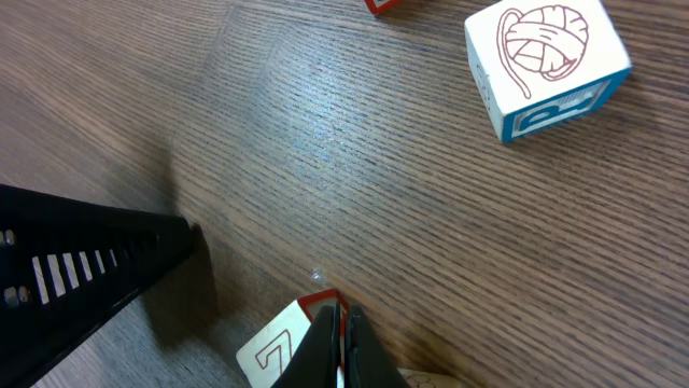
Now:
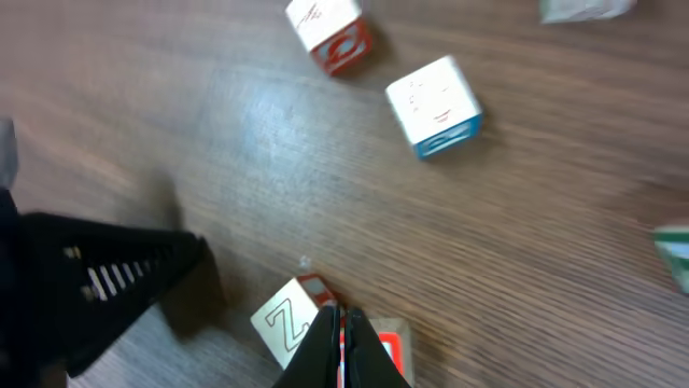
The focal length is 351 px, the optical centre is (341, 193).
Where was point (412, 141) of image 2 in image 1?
[501, 111]
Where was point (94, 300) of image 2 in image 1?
[20, 306]
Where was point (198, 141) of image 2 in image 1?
[201, 100]
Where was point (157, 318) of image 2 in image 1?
[139, 316]
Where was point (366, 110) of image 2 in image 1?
[425, 65]
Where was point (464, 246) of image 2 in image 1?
[562, 283]
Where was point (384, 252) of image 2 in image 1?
[433, 275]
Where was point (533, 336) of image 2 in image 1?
out of view
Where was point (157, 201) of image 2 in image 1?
[150, 171]
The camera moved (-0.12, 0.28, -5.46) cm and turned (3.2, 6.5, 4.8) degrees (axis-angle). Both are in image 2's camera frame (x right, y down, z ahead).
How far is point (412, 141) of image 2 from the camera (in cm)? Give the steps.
Same point in image 1: (501, 111)
Lens distortion: small
Without the rotation = (501, 111) rotated by (-3.2, -6.5, -4.8) degrees = (447, 124)
Shift in x = 447 − 412 = 35 px
Pixels from centre = 447 − 341 = 106 px
Depth = (focal length × move right − pixels from centre × move ahead) / shift = (351 × (-0.12) − 106 × (-5.46)) / 35 = (-42.12 − (-578.76)) / 35 = 536.64 / 35 = 15.3 cm
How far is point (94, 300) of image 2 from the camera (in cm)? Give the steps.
Same point in image 1: (20, 306)
Lens distortion: small
Without the rotation = (20, 306) rotated by (-3.2, -6.5, -4.8) degrees = (-58, 376)
Shift in x = -58 − 94 = -152 px
Pixels from centre = -58 − 341 = -399 px
Depth = (focal length × move right − pixels from centre × move ahead) / shift = (351 × (-0.12) − (-399) × (-5.46)) / (-152) = (-42.12 − 2178.54) / (-152) = -2220.66 / (-152) = 14.6 cm
